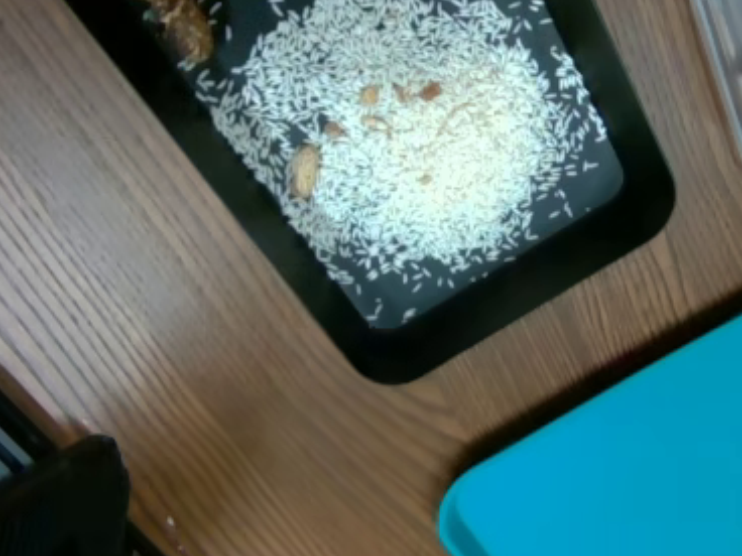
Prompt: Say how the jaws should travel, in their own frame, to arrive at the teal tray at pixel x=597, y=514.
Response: 4 in right, 12 in down, 10 in forward

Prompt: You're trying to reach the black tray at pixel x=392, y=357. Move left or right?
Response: left

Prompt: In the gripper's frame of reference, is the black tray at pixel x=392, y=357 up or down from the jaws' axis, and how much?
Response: 6 in down

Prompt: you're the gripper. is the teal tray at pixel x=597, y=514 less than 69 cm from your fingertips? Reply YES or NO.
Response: YES

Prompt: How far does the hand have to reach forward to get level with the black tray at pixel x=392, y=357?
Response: 9 in

